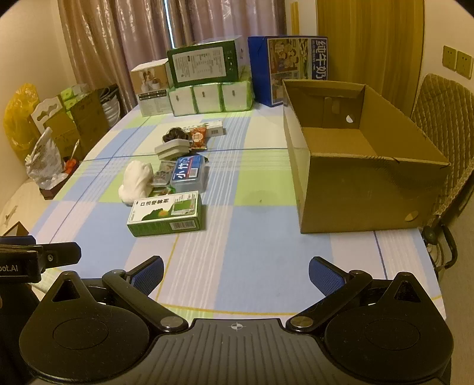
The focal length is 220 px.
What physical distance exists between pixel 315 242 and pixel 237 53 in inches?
20.89

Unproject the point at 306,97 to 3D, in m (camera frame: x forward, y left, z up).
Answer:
(0.459, -0.164, 0.253)

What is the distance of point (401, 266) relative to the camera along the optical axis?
0.24 m

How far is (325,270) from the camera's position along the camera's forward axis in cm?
10.4

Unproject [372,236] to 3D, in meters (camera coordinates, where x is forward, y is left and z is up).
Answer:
(0.281, -0.202, -0.046)

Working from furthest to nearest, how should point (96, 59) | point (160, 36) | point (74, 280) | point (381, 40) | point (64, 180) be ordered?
point (96, 59)
point (160, 36)
point (64, 180)
point (381, 40)
point (74, 280)

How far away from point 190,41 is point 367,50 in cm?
119.3

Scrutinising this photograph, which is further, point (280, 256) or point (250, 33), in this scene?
point (250, 33)

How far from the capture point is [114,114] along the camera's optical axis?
56.29 inches

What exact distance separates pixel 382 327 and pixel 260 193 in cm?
33.2

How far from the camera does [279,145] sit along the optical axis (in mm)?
476

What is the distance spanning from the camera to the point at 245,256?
29.0 centimetres

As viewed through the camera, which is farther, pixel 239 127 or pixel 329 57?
pixel 329 57

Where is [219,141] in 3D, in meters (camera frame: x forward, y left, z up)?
(0.514, 0.038, 0.152)

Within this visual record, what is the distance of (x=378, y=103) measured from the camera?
0.37 m

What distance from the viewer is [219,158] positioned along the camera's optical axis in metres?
0.47

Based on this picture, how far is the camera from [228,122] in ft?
1.91

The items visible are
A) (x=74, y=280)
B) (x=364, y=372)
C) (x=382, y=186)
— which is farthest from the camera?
(x=382, y=186)

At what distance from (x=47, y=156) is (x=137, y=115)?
741mm

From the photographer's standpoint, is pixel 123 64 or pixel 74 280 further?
pixel 123 64

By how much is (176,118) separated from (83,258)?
0.51 m

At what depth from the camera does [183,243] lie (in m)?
0.32

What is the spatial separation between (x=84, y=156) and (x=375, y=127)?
56.68 inches
